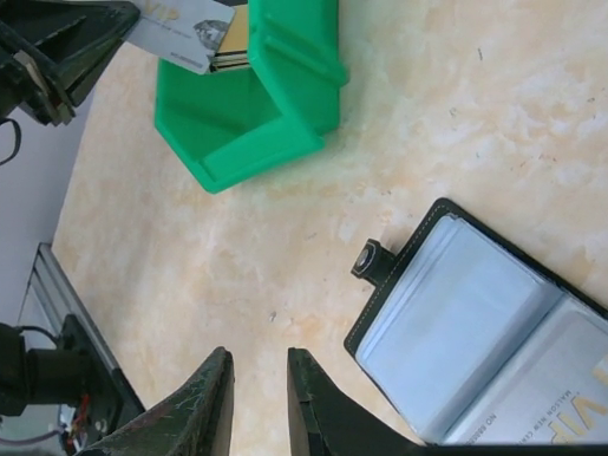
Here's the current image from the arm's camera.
Give me the depth of the pale VIP credit card @ <582, 389>.
(A) 4.2in
(B) 8.0in
(B)
Give me the depth of the card holder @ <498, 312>.
(A) 4.6in
(B) 6.4in
(C) 9.1in
(C)
Estimate the left/right move needed to align the gripper with the pale VIP credit card @ <582, 389>.
(A) left: 5.0in
(B) right: 5.0in
(B)
how far sideways is the card holder from the tool tip
(A) right: 4.1in
(B) left: 4.1in
(A)
